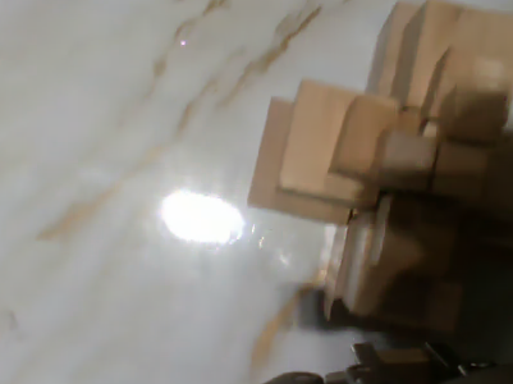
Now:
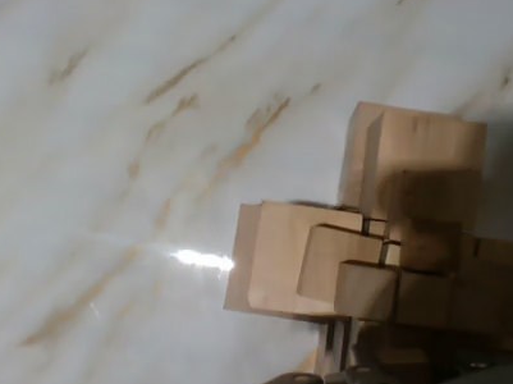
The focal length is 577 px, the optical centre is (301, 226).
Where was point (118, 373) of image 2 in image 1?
[133, 269]
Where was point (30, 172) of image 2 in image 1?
[54, 62]
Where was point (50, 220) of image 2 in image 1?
[72, 113]
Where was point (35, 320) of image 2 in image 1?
[52, 212]
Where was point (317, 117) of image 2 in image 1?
[347, 27]
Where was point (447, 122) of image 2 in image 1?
[488, 14]
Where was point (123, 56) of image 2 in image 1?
out of view
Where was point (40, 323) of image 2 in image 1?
[57, 215]
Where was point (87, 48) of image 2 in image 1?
out of view
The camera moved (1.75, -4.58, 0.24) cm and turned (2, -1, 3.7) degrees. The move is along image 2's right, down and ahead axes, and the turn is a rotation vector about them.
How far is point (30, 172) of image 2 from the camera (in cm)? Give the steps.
Match in image 1: (54, 62)
Lens distortion: small
Corrected for the turn = (54, 62) rotated by (-2, 1, -3.7) degrees = (59, 100)
Shift in y = 100 - 172 = -72 px
Pixels from centre = 100 - 226 = -126 px
Depth = (focal length × move down - pixels from centre × move ahead) / shift = (577 × (-4.58) - (-126) × 0.24) / (-72) = (-2642.66 - (-30.24)) / (-72) = -2612.42 / (-72) = 36.3 cm
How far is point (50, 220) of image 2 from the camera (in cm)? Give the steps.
Match in image 1: (72, 113)
Lens distortion: small
Corrected for the turn = (72, 113) rotated by (-2, 1, -3.7) degrees = (79, 149)
Shift in y = 149 - 220 = -71 px
Pixels from centre = 149 - 226 = -77 px
Depth = (focal length × move down - pixels from centre × move ahead) / shift = (577 × (-4.58) - (-77) × 0.24) / (-71) = (-2642.66 - (-18.48)) / (-71) = -2624.18 / (-71) = 37.0 cm
